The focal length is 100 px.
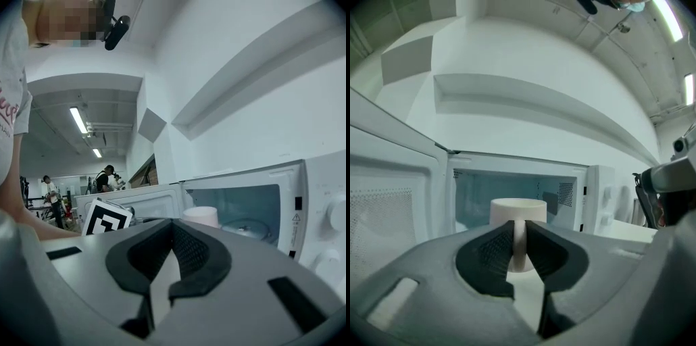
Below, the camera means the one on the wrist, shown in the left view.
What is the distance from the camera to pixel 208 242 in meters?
0.06

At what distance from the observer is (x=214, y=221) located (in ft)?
0.69

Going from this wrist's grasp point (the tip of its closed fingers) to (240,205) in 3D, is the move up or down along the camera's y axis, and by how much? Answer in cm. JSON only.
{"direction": "down", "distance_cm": 11.1}

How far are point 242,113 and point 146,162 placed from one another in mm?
1617

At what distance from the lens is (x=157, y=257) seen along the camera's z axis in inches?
2.99

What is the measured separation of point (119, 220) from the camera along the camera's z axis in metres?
0.14

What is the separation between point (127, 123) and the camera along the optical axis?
2.98 metres

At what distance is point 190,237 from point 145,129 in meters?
1.06

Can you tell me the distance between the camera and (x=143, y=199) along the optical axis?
12.41 inches

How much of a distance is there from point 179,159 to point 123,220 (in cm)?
65.5

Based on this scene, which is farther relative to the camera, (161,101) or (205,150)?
(161,101)

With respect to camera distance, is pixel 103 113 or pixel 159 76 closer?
pixel 159 76

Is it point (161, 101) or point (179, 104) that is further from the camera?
point (161, 101)

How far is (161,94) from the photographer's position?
79.0cm

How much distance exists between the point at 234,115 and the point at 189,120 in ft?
1.26

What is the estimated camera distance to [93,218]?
0.12 metres

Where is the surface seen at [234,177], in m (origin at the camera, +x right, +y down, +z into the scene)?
(0.134, 0.012, 0.200)

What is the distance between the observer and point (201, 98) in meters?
0.53

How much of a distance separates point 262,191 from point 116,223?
1.626 ft

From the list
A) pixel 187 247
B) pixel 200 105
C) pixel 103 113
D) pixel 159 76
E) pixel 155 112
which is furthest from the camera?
pixel 103 113

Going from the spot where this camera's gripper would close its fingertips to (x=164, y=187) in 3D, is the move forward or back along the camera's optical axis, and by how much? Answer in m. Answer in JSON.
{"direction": "forward", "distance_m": 0.238}

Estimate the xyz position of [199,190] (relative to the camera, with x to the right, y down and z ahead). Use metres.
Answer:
(0.110, 0.071, 0.409)

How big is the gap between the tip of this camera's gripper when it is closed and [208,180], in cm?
19.1

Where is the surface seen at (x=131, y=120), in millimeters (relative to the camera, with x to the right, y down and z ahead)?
(-1327, -1683, 2882)

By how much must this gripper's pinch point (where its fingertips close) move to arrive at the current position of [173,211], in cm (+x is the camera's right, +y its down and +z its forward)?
(0.9, 8.8, 24.6)

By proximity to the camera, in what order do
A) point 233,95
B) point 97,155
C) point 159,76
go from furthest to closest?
point 97,155
point 159,76
point 233,95

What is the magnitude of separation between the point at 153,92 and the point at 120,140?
12.878 feet
